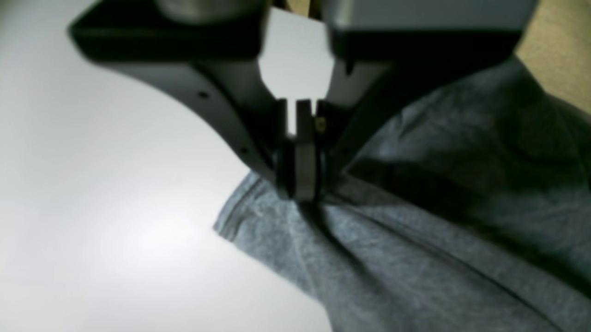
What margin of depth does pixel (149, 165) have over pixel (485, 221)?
64 millimetres
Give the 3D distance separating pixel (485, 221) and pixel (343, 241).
87 millimetres
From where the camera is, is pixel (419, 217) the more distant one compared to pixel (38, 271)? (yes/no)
No
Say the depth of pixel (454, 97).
176 millimetres
